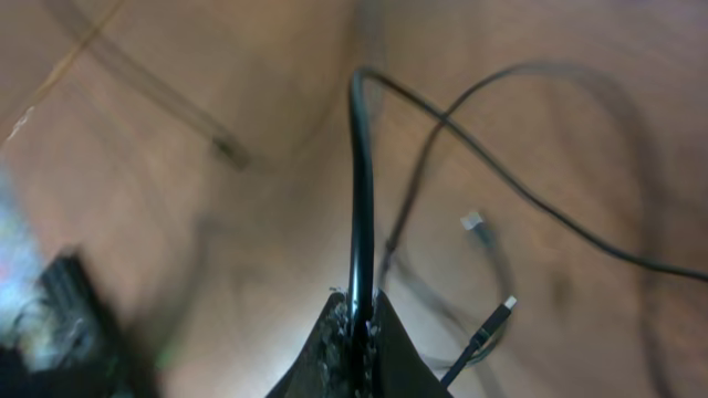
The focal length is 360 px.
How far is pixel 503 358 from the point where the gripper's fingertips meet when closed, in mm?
253

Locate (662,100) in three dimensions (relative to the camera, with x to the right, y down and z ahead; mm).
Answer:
(267, -84, 305)

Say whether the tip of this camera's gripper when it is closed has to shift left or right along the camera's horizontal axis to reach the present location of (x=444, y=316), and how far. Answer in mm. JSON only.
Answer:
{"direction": "right", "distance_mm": 83}

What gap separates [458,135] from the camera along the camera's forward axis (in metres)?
0.36

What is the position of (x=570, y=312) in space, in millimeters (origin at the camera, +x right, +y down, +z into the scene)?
(176, 92, 285)

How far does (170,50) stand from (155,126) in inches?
5.39

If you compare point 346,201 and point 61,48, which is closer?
point 346,201

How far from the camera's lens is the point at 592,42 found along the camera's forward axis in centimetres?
34.0

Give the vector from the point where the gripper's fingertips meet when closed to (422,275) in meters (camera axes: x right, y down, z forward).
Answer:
(0.067, 0.038, 0.239)

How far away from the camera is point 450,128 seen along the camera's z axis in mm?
365

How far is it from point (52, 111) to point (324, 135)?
22.38 inches

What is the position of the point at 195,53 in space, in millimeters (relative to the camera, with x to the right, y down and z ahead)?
(-238, -220, 547)

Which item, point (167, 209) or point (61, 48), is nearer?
point (167, 209)

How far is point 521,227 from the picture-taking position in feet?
1.03

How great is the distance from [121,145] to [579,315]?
2.034 ft

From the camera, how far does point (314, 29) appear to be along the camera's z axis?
0.47 meters

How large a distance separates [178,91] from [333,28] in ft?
0.83

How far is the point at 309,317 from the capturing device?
361 millimetres

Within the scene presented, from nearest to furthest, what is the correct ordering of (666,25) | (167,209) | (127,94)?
(666,25)
(167,209)
(127,94)

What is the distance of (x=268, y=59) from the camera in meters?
0.49

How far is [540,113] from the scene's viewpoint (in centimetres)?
33.8

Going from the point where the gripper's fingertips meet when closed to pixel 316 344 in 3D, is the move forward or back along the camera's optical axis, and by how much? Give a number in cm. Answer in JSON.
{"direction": "back", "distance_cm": 2.2}

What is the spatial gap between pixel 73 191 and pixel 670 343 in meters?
0.74

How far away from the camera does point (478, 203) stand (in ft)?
1.10

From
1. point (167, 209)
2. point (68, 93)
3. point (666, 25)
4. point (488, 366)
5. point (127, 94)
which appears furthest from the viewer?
point (68, 93)

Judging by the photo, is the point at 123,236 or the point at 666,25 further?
the point at 123,236

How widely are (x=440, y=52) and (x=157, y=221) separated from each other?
411mm
